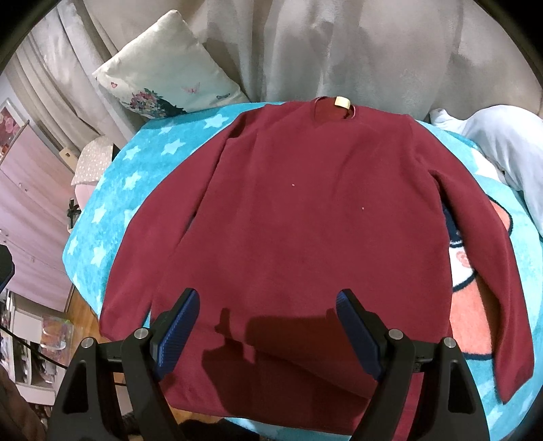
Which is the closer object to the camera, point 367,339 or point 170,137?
point 367,339

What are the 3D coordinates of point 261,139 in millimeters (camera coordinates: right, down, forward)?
(-11, -136, 279)

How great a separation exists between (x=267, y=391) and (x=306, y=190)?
213 millimetres

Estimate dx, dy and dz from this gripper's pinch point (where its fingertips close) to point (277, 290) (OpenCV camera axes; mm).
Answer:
(7, 17, 62)

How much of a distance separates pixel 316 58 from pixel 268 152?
24.2 centimetres

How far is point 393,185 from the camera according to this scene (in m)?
0.207

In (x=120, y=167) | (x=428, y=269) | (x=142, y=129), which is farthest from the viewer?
(x=142, y=129)

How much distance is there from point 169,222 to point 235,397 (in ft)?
0.745

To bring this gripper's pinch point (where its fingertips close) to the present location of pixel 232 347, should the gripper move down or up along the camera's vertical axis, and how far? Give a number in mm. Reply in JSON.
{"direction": "down", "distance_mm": 71}

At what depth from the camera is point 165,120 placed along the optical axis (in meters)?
0.450

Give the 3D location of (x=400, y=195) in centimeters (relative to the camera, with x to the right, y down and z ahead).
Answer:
(15.1, -4.3, 20.0)

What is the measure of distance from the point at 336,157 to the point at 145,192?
1.048ft

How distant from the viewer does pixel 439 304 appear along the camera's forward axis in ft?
0.472

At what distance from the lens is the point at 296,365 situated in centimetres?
15.5

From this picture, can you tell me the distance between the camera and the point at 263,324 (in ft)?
0.582

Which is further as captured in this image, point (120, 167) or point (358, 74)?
point (120, 167)

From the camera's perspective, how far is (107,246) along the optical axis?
0.292 metres

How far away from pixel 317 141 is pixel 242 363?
0.279 m

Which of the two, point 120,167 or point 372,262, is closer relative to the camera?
point 372,262

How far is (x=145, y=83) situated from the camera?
0.294 m

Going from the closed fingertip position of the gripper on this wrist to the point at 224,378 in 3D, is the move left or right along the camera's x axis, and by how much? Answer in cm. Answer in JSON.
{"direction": "left", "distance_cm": 4.3}

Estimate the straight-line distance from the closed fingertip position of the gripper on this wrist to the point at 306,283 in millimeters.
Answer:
69

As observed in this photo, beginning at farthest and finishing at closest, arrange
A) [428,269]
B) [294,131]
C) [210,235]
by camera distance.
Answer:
1. [294,131]
2. [210,235]
3. [428,269]

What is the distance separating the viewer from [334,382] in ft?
0.452

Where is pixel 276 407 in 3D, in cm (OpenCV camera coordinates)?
(0.7, 15.5, 13.8)

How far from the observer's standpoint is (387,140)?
0.765 ft

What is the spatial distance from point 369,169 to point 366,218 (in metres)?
0.068
